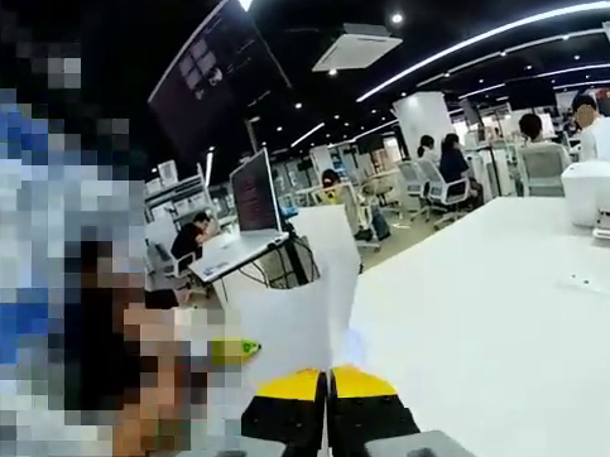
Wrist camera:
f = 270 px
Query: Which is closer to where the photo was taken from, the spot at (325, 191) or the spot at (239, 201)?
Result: spot at (239, 201)
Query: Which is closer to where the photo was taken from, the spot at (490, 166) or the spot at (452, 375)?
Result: spot at (452, 375)
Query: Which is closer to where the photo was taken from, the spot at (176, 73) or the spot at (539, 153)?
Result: spot at (176, 73)
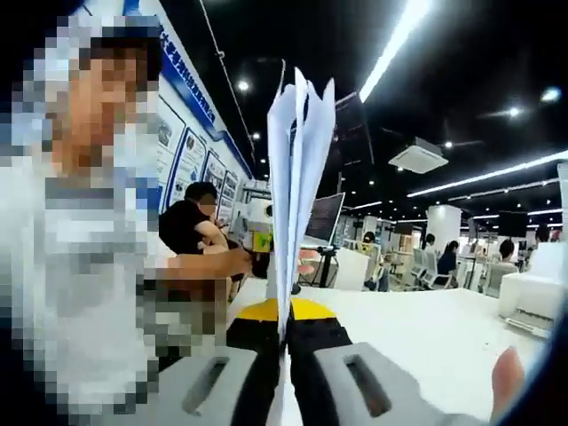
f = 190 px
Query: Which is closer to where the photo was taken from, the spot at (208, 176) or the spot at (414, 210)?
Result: spot at (208, 176)
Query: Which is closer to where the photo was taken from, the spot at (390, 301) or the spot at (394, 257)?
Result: spot at (390, 301)
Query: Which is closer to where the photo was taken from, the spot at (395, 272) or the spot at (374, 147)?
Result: spot at (374, 147)
